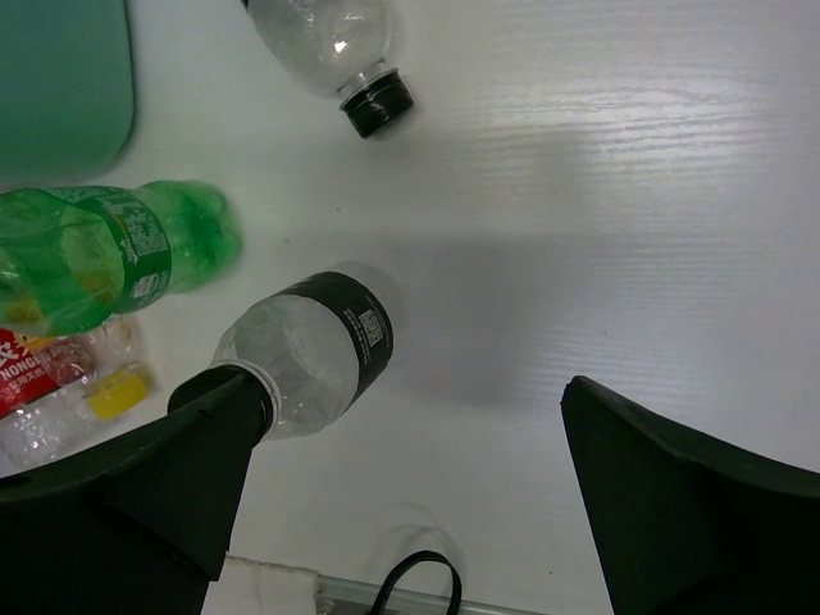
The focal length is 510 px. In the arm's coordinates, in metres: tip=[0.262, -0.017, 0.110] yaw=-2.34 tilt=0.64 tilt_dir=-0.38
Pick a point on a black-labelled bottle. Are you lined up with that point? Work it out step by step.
Black-labelled bottle: pixel (314, 352)
Where the gripper would land if lowered straight down: (477, 291)
Error right in the image ≈ -0.047 m
Error up in the image ≈ -0.006 m
Image right, in the arm's axes = (cos(yaw), sin(yaw)) = (cos(-2.34), sin(-2.34)) = (-0.696, -0.718)
Image up, in the arm's axes = (-sin(yaw), cos(yaw)) = (0.718, -0.696)
Move = error right × image right + error up × image up = -0.047 × (-0.696, -0.718) + (-0.006) × (0.718, -0.696) = (0.028, 0.038) m
Goal = tip + move = (0.262, -0.017) + (0.028, 0.038) = (0.290, 0.021) m
Distance to move = √(0.028² + 0.038²) = 0.047 m
Lined up (within 0.02 m)? 0.047 ≥ 0.02, so no
